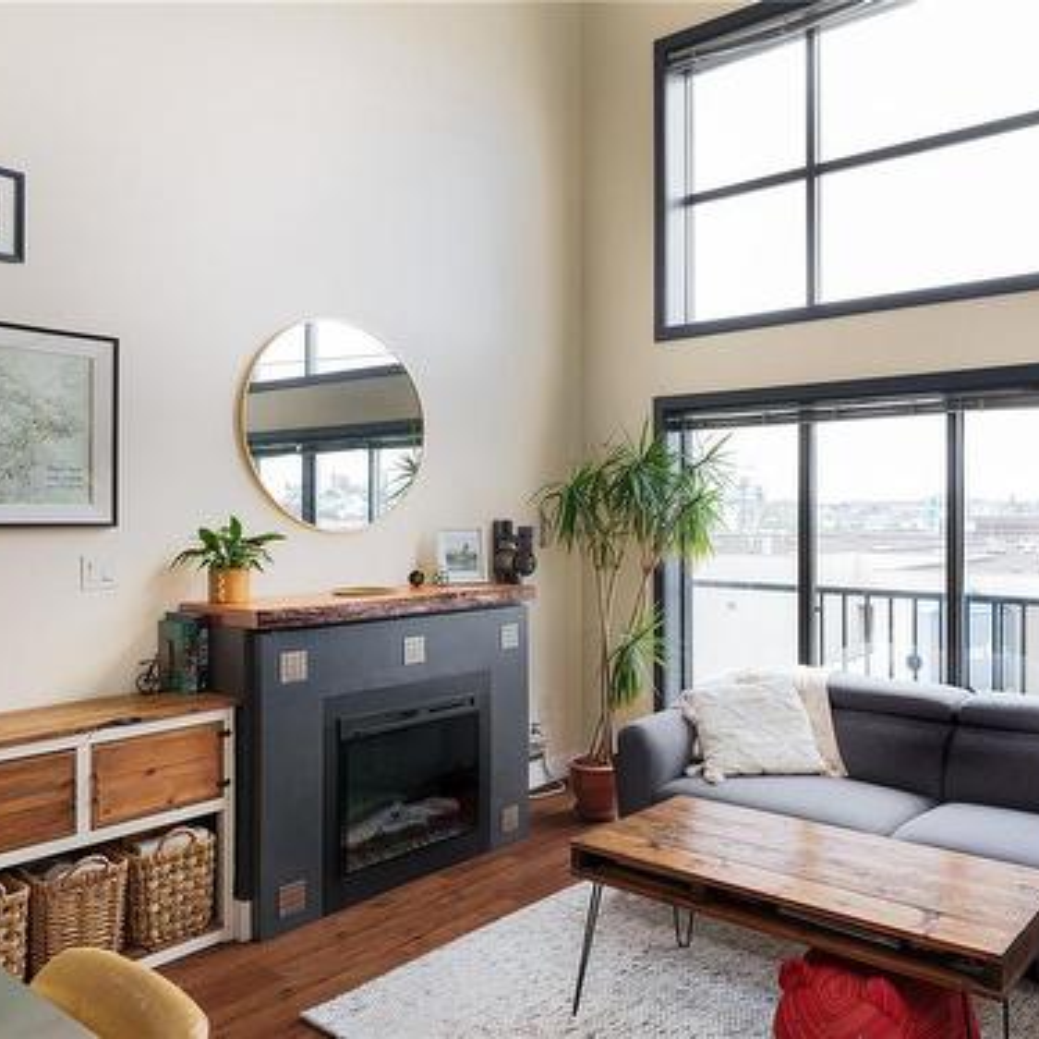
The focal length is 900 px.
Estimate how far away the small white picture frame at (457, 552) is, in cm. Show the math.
Edge pixels: (460, 529), (460, 583)
Actual size ≈ 26.2 cm
Size in the image = 583 - 529 = 54 px
Distance = focal length · actual size / size in the image = 900 · 26.2 / 54 = 436.7 cm
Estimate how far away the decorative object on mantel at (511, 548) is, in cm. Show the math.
Edge pixels: (510, 520), (510, 584)
Actual size ≈ 32.2 cm
Size in the image = 584 - 520 = 64 px
Distance = focal length · actual size / size in the image = 900 · 32.2 / 64 = 452.8 cm
